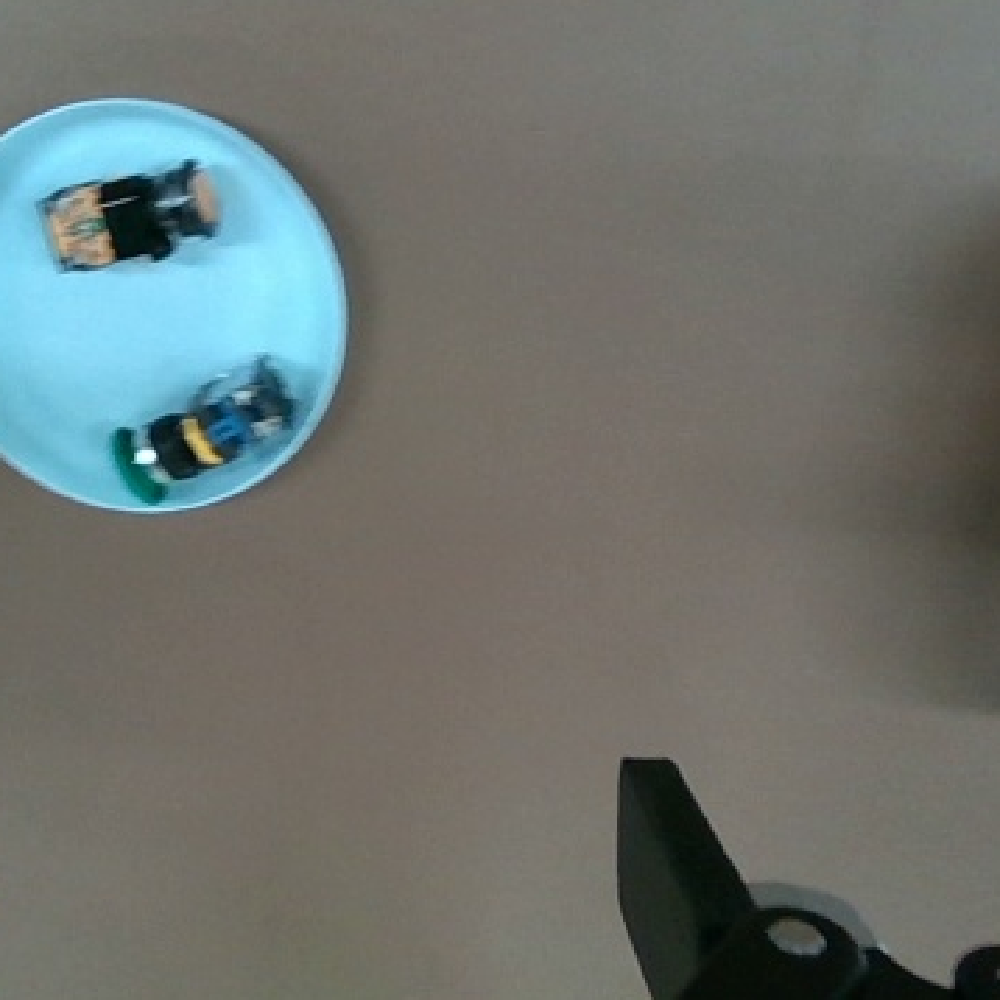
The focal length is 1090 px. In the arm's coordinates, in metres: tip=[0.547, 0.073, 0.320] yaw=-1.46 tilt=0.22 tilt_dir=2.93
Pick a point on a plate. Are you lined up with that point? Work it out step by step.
Plate: at (51, 356)
Spot straight below the gripper: (404, 296)
Offset right in the image ≈ -0.160 m
Offset up in the image ≈ -0.026 m
Image right, in the arm's axes = (cos(yaw), sin(yaw)) = (cos(-1.46), sin(-1.46)) = (0.111, -0.994)
Image up, in the arm's axes = (-sin(yaw), cos(yaw)) = (0.994, 0.111)
Move = offset right × image right + offset up × image up = -0.160 × (0.111, -0.994) + (-0.026) × (0.994, 0.111) = (-0.044, 0.156) m
Goal = tip + move = (0.547, 0.073) + (-0.044, 0.156) = (0.503, 0.229) m
Length of the move = √((-0.044)² + 0.156²) = 0.162 m
Lined up (within 0.02 m)? 0.162 ≥ 0.02, so no
